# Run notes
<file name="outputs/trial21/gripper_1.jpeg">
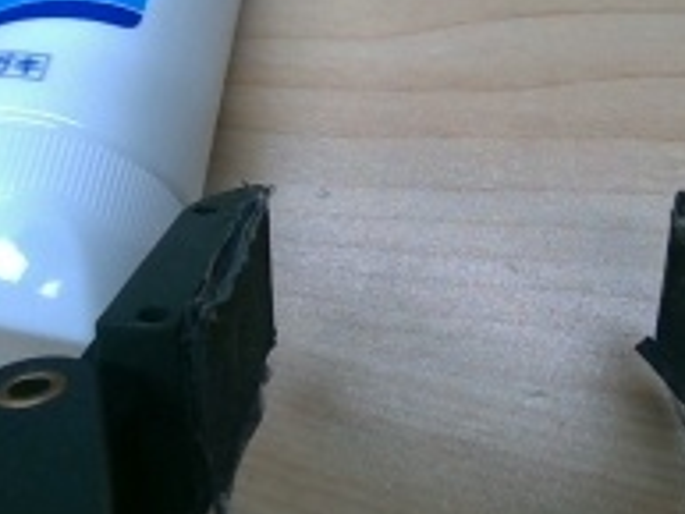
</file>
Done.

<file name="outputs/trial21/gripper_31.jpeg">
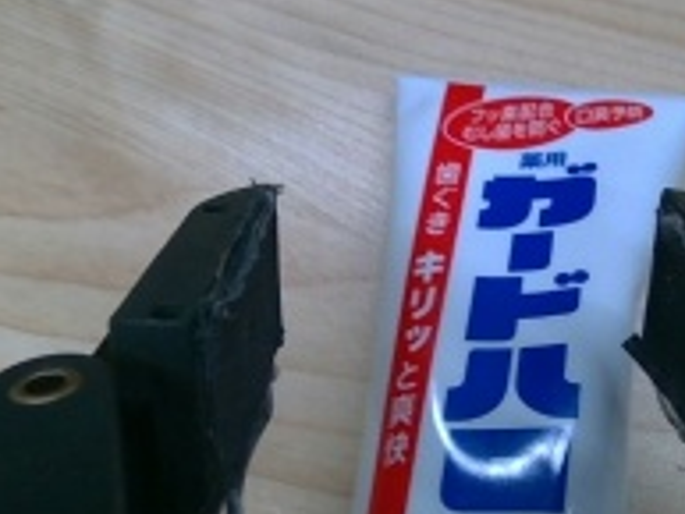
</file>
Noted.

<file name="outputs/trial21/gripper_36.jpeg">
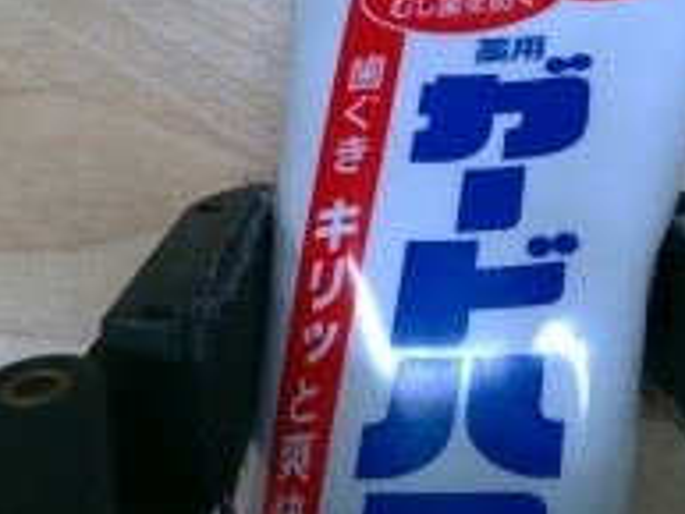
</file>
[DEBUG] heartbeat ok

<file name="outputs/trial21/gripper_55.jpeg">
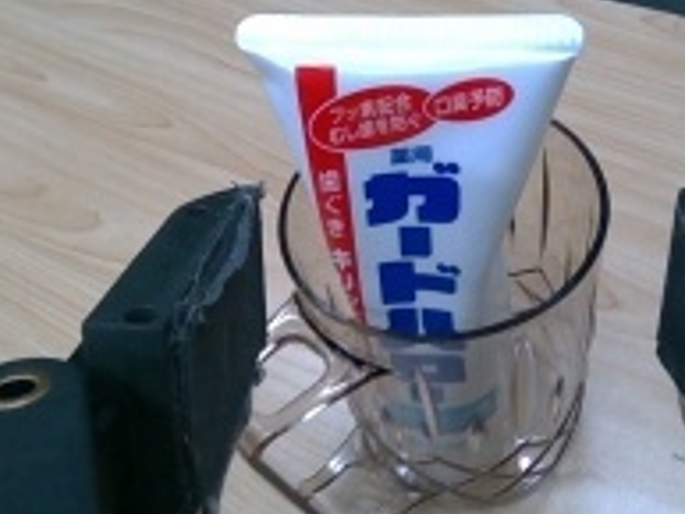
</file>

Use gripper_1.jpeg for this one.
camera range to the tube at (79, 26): 10.3 cm
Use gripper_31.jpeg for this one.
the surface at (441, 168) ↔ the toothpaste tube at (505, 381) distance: 4.3 cm
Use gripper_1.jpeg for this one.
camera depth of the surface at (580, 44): 13.9 cm
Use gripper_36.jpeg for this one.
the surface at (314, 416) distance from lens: 8.0 cm
